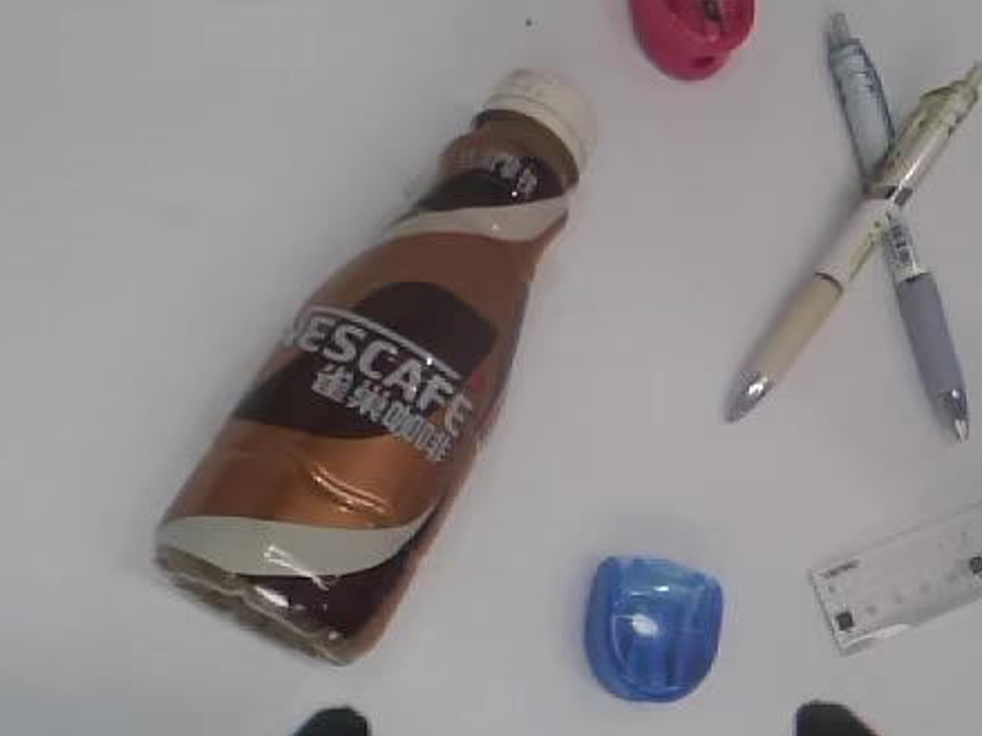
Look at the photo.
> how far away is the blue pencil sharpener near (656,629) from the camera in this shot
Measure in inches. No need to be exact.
12 inches
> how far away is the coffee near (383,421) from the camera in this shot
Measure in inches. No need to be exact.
10 inches
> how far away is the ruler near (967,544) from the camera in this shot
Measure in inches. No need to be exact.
14 inches
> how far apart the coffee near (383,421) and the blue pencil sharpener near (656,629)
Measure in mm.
101 millimeters
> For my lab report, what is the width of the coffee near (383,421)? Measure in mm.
52 millimeters
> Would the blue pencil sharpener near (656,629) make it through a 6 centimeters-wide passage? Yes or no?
yes
